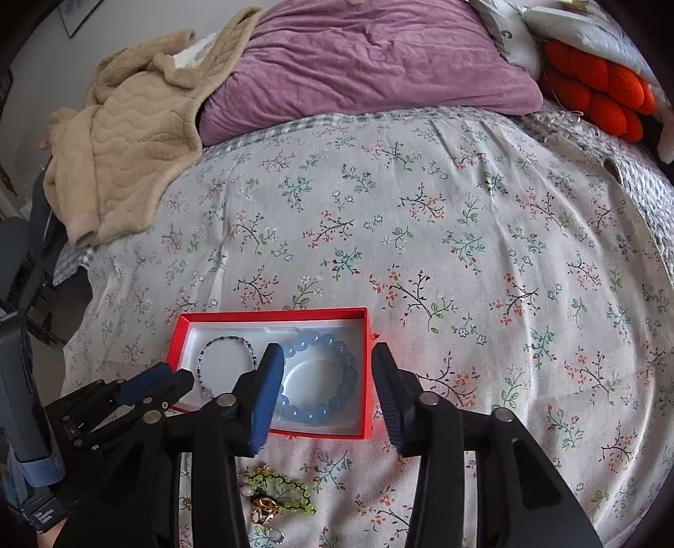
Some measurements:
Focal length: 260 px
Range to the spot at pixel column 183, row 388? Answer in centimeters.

15.9cm

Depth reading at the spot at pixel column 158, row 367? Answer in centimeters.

16.7cm

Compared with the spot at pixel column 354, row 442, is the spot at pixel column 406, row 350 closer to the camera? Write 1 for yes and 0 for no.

0

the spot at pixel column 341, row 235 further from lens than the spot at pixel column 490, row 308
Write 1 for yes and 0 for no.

1

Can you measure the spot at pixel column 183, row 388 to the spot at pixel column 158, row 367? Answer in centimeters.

3.2cm

